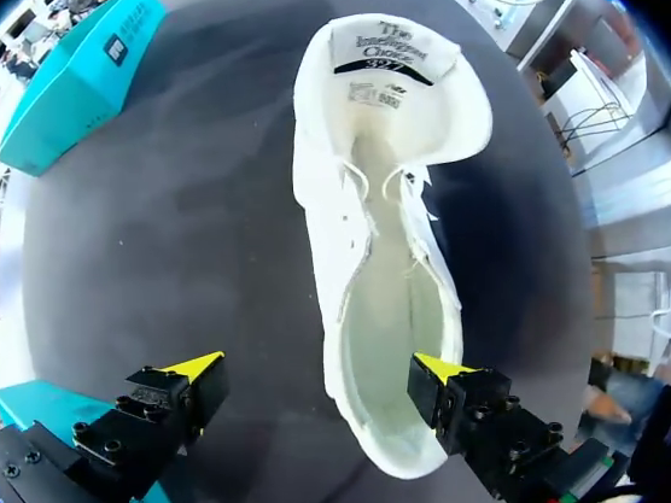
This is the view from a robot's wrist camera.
Where along the depth axis is the spot at pixel [284, 370], counting from the camera? (in cm) No need to be exact.
=> 20 cm, roughly.
In this image, which is closer: the spot at pixel [492, 209] or the spot at pixel [284, 436]?
=> The spot at pixel [284, 436], it seems.
Quick one: depth of the spot at pixel [500, 302]? (in cm) No need to be exact.
=> The spot at pixel [500, 302] sits about 22 cm away.
dist the spot at pixel [284, 370] to the spot at pixel [296, 432]? (in cm) No need to be exact.
=> The distance is about 7 cm.
Compute the depth of the spot at pixel [150, 304] in camera coordinates. (in cm) No need to be exact.
=> Depth: 21 cm.
how far is it the spot at pixel [284, 436] to the spot at pixel [150, 304]
(in cm) No need to be exact.
=> The distance is about 19 cm.
distance from camera to the spot at pixel [296, 432]? (in cm) No need to be exact.
=> The depth is 19 cm.
